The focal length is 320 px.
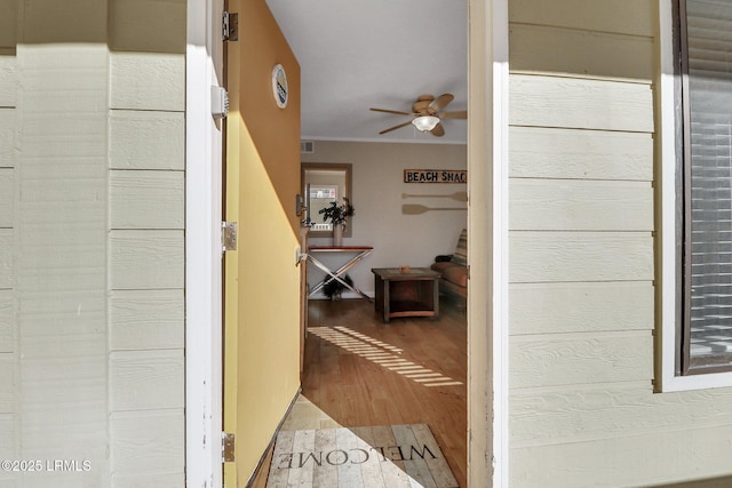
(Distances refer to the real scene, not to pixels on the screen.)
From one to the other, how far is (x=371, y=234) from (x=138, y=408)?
173 inches

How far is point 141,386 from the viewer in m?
0.95

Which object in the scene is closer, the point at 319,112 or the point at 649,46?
the point at 649,46

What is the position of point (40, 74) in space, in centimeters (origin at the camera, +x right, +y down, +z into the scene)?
(-92, -48, 92)

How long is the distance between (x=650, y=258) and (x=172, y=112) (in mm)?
1604

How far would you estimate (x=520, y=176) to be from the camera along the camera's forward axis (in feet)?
3.42

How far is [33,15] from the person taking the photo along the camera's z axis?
912 mm

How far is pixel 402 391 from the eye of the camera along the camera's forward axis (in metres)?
2.15

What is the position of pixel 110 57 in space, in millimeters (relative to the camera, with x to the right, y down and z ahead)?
(-740, -540, 938)

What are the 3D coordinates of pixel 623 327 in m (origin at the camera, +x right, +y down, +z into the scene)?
(0.87, 0.28, 1.09)

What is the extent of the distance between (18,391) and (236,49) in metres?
1.24

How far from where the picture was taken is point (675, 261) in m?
1.09

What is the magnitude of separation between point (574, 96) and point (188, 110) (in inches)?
48.2

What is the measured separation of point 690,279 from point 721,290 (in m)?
0.14

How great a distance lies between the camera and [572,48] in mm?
1068

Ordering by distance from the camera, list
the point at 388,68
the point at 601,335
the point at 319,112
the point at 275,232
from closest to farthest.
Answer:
the point at 601,335 < the point at 275,232 < the point at 388,68 < the point at 319,112

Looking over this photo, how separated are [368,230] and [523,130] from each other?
421 centimetres

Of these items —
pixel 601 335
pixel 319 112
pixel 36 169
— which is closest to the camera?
pixel 36 169

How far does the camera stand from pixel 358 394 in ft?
6.93

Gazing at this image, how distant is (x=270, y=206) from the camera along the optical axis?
4.99 ft

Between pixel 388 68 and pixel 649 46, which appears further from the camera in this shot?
pixel 388 68

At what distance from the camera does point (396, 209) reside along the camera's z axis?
529 centimetres

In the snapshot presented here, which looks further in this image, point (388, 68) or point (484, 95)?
point (388, 68)
